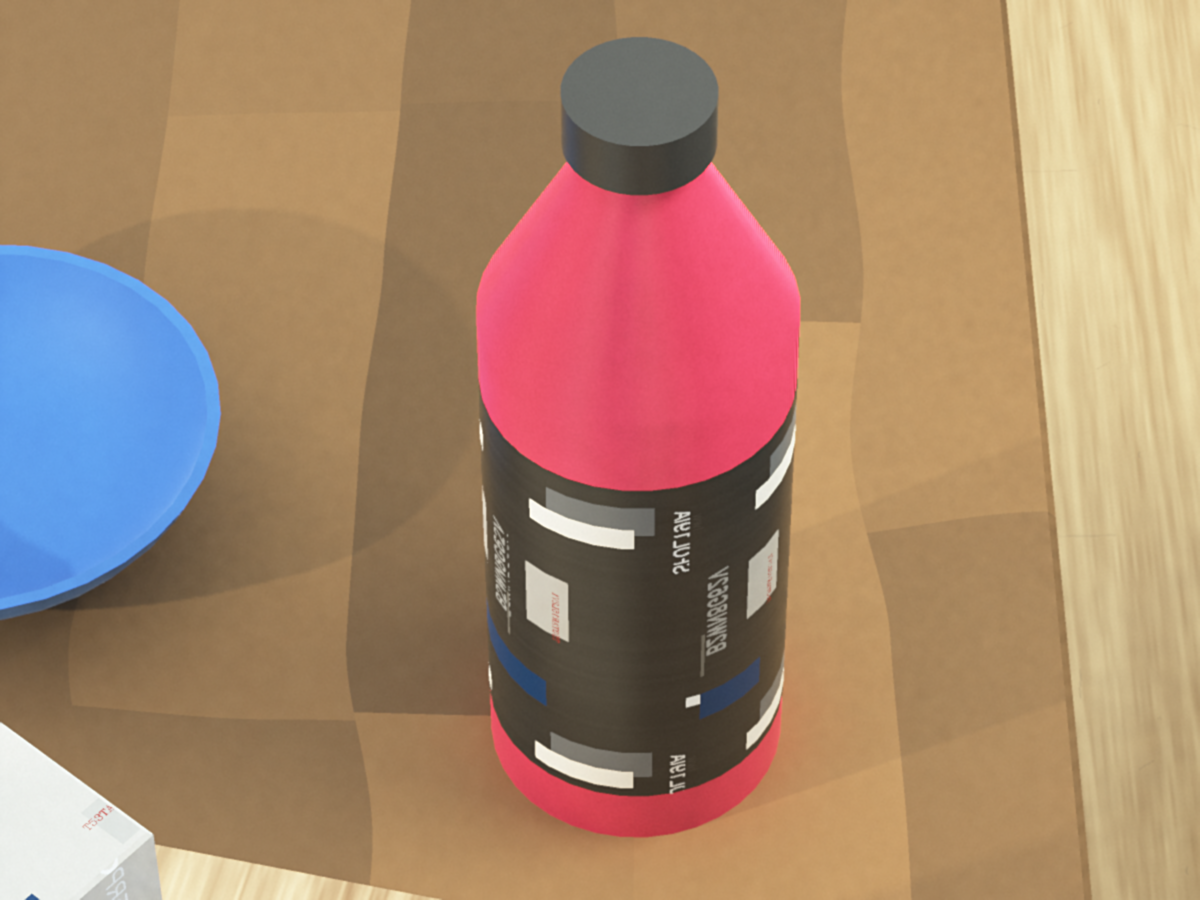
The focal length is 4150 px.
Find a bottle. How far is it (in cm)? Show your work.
Position in the image: (637, 462)
Edge pixels: (480, 437), (794, 437)
Apparent span = 794 - 480 = 314 px
Real span ~ 6.4 cm
Distance from the camera = focal length * real span / apparent span = 4150 * 6.4 / 314 = 84.6 cm
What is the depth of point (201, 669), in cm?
93.9
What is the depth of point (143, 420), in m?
0.976
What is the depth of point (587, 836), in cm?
90.7
